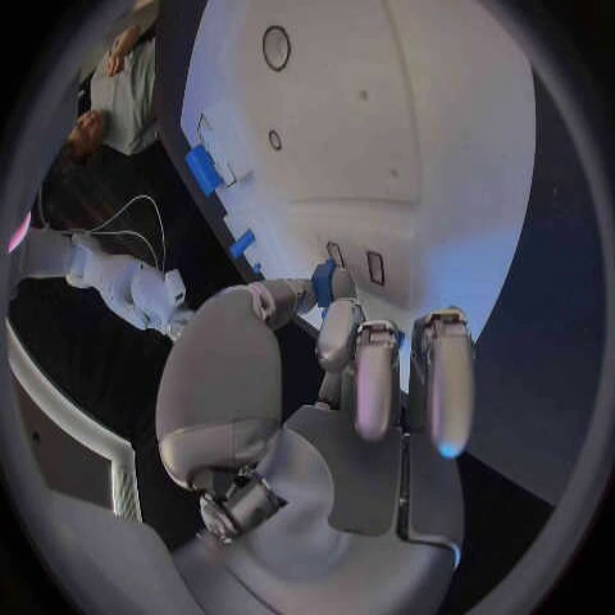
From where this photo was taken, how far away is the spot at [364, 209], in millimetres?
98 mm

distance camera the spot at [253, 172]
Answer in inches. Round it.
6 in

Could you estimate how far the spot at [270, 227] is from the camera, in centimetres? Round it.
20 cm

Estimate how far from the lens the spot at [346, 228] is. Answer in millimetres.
112 mm

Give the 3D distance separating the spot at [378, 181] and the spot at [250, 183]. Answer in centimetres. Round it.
15 cm

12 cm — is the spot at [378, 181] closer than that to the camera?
yes

